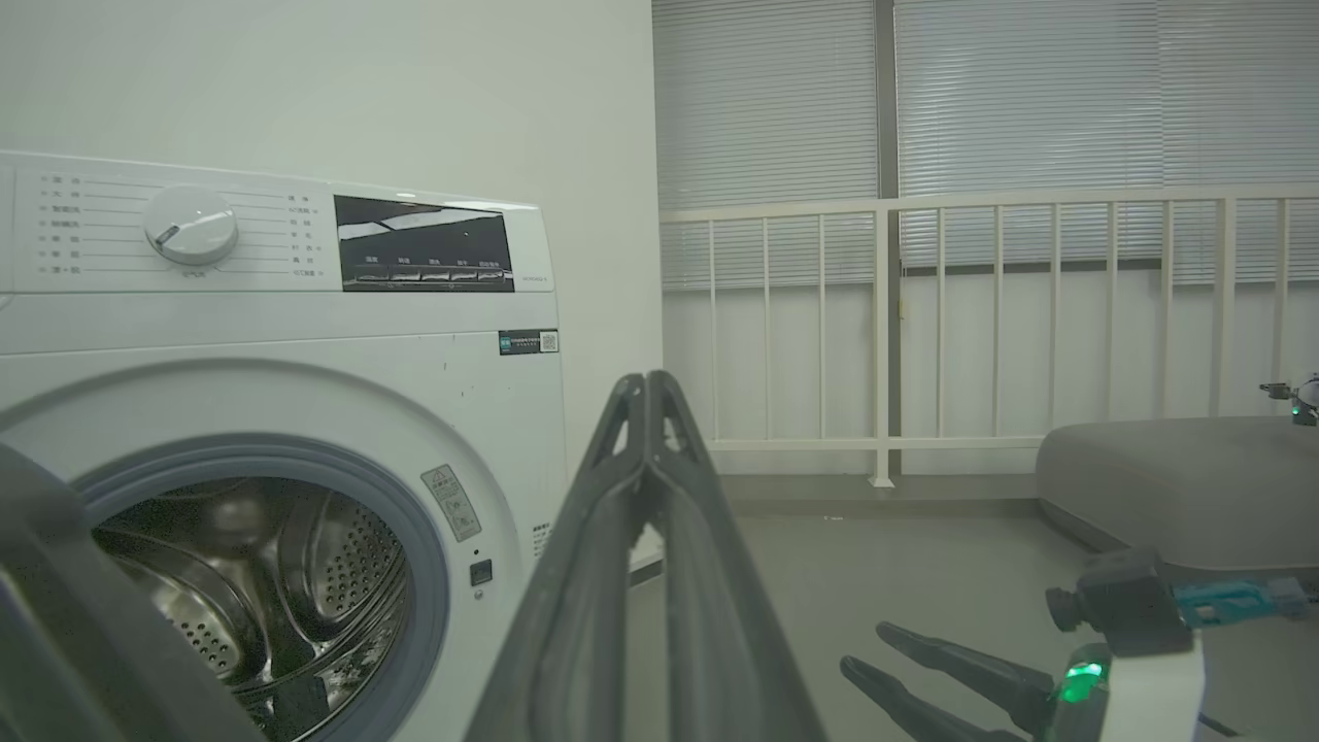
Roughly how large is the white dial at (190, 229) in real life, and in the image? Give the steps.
Real size ≈ 5.6 cm
Edge pixels: (190, 187), (190, 264)
Apparent size = 264 - 187 = 77 px
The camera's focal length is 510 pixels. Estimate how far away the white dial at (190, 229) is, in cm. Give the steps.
Depth = focal length * real size / apparent size = 510 * 5.6 / 77 = 37.1 cm
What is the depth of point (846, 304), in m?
1.626
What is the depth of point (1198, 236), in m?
1.366
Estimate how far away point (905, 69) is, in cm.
149.9
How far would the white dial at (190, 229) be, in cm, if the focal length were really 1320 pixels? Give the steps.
Depth = focal length * real size / apparent size = 1320 * 5.6 / 77 = 96.0 cm
